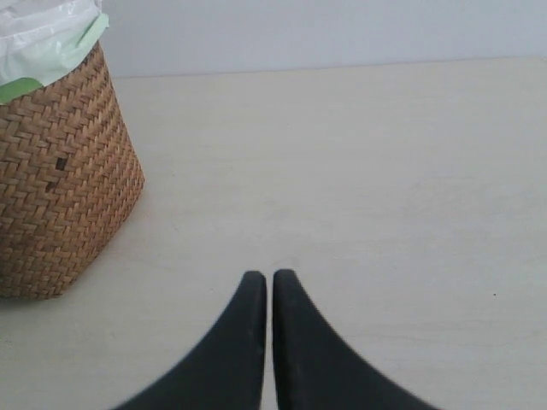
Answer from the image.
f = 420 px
the bare counter seen at <385, 170> depth estimate: 17.3 inches.
farther from viewpoint pixel <242, 242> vs pixel <497, 23>: Pixel <497, 23>.
estimated depth of the wastebasket seen at <60, 179>: 11.5 inches.
camera depth of pixel <185, 297>: 12.9 inches.
3D distance between the bare counter seen at <385, 170> and the wastebasket seen at <60, 179>: 11.9 inches.
pixel <295, 335> distance from viewpoint: 3.2 inches.
3D distance between pixel <484, 46> and pixel <497, 23>: 1.4 inches.
